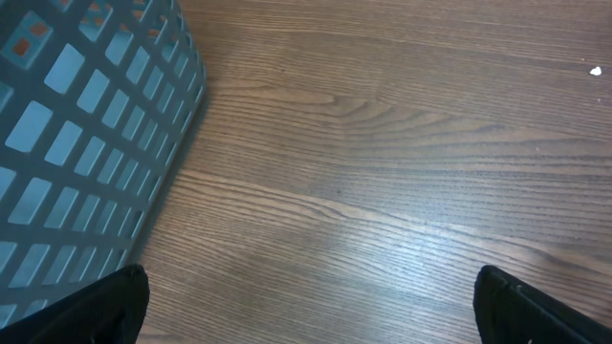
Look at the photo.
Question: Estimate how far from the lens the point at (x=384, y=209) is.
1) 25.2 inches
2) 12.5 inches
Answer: 2

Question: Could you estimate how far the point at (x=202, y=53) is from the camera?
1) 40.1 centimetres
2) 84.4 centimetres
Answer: 1

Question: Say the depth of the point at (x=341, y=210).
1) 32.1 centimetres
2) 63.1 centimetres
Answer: 1

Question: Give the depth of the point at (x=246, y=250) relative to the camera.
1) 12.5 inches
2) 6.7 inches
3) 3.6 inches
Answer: 1

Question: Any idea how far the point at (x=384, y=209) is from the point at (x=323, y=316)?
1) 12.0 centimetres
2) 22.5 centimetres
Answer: 1

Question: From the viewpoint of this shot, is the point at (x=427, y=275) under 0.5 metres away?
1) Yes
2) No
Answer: 1

